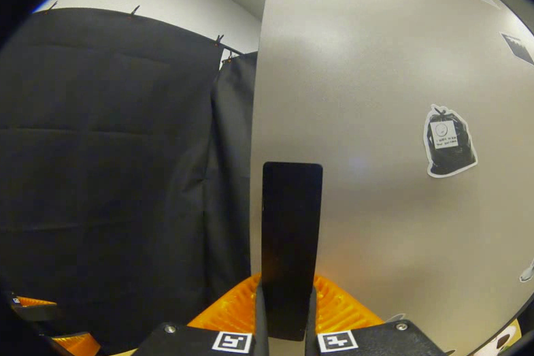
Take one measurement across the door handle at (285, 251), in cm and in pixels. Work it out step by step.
True size ≈ 3.0 cm
Endpoints: (261, 250), (317, 253)
Size in the image = √((317 - 261)² + (253 - 250)²) = 56 px
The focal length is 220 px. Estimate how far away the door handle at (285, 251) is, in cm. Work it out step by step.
Depth = focal length × true size / size in the image = 220 × 3.0 / 56 = 11.8 cm
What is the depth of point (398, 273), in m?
0.13
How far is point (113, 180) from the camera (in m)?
0.58
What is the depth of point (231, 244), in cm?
75.2
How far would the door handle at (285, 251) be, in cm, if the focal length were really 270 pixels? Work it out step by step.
Depth = focal length × true size / size in the image = 270 × 3.0 / 56 = 14.5 cm
